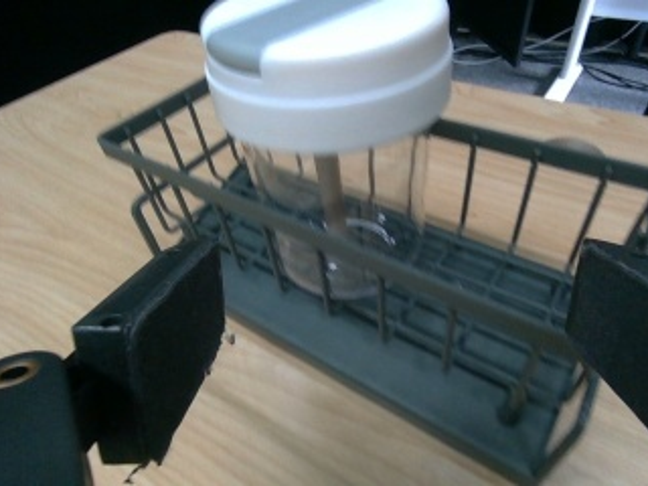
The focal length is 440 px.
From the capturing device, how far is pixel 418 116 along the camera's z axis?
133mm

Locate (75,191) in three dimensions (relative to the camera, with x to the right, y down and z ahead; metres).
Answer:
(-0.200, -0.042, 0.369)

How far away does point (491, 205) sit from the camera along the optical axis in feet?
0.98

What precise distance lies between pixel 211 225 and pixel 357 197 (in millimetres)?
157

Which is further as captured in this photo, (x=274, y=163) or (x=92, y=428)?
(x=274, y=163)

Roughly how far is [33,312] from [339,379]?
7.72 inches

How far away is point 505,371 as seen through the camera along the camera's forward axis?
182mm

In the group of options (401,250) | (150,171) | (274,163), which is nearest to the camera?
(274,163)

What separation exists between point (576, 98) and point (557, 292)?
5.607 feet

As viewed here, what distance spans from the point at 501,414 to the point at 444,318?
5.0 centimetres

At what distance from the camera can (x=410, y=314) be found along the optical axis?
21.5 cm

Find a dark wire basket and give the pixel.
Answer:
(570, 173)

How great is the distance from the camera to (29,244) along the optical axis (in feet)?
1.07

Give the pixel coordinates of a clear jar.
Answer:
[369,217]

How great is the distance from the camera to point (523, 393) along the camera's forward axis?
0.489 feet

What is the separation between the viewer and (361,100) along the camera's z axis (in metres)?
0.12

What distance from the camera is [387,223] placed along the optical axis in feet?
0.54

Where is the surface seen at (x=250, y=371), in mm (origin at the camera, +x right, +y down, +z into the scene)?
(-38, 67, 232)

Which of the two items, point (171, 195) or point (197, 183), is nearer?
point (197, 183)
